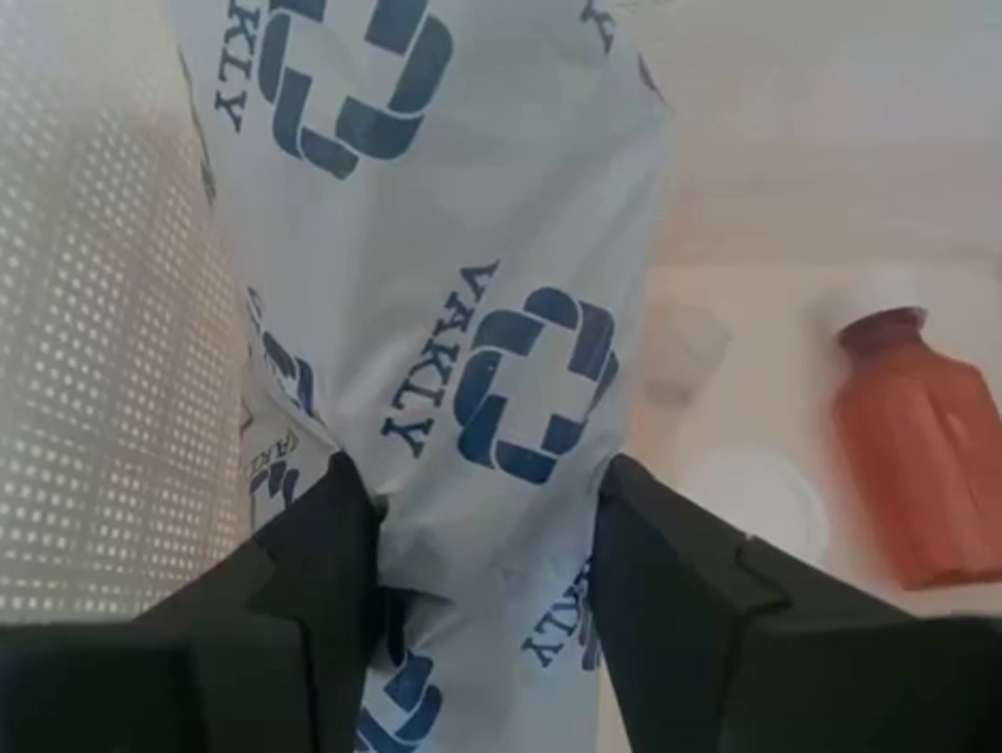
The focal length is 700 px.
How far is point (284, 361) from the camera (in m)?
0.094
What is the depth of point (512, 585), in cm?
9.2
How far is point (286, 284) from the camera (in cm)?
9.2
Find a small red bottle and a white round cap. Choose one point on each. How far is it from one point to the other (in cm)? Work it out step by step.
Small red bottle: at (928, 436), depth ≈ 23.1 cm
White round cap: at (755, 502), depth ≈ 23.7 cm
Difference across the image ≈ 6.1 cm
Depth difference = 23.7 - 23.1 = 0.6 cm
Total distance = √(difference across the image² + depth difference²) = √(6.1² + 0.6²) = 6.1 cm
